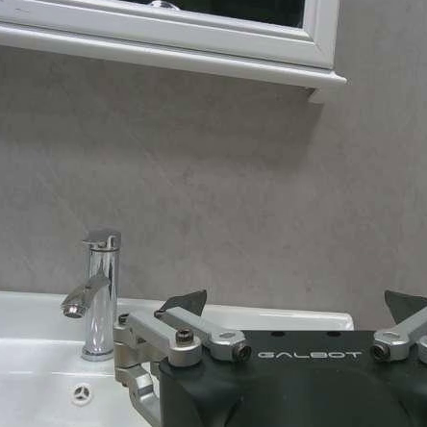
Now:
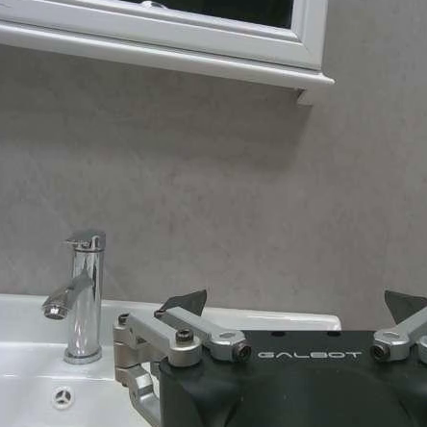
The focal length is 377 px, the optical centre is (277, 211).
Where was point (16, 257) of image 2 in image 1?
[34, 256]
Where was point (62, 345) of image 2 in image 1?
[81, 343]
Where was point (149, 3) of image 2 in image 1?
[159, 3]
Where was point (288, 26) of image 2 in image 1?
[300, 25]
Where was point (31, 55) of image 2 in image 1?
[46, 58]
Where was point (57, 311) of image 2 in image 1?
[75, 310]
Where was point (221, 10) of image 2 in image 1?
[233, 10]
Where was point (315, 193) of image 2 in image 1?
[327, 192]
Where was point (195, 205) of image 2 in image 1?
[208, 204]
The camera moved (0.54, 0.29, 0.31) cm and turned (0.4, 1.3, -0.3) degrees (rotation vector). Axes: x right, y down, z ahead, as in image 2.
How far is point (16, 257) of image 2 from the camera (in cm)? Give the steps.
Match in image 1: (34, 256)
Lens distortion: small
Without the rotation = (34, 256) rotated by (-0.4, -1.3, 0.3) degrees = (21, 258)
Shift in x = 21 − 16 = 5 px, too small to triangulate
Depth by eye ≈ 59.8 cm
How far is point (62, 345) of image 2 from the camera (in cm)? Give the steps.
Match in image 1: (81, 343)
Lens distortion: small
Without the rotation = (81, 343) rotated by (-0.4, -1.3, 0.3) degrees = (69, 347)
Shift in x = 69 − 62 = 7 px, too small to triangulate
Depth by eye ≈ 57.9 cm
